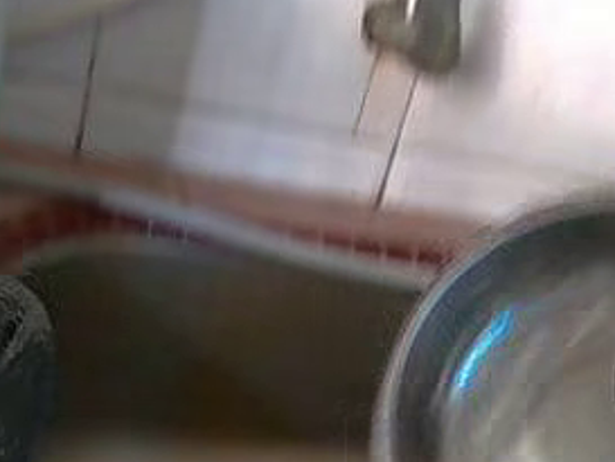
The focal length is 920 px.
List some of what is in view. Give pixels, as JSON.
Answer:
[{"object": "bowl", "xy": [591, 456]}]

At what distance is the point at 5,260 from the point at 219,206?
0.142 meters

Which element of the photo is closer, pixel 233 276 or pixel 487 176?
pixel 233 276

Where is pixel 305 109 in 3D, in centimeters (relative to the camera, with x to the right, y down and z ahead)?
(-0.3, -7.3, 55.3)

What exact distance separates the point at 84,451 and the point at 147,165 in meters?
0.172

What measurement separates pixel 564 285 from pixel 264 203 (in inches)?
13.35

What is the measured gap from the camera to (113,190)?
0.462 m

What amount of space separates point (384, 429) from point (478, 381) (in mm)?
26

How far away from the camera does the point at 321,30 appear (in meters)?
0.535

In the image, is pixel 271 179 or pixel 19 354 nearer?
pixel 19 354

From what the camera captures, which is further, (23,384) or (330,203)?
(330,203)

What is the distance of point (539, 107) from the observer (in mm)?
597

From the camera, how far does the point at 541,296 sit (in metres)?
0.206

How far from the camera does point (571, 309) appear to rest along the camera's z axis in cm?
20.6

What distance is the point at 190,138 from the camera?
542 millimetres

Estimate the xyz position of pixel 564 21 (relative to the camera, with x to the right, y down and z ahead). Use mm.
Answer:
(160, -131, 576)

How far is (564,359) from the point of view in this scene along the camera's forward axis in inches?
8.08

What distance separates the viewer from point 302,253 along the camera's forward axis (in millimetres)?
486
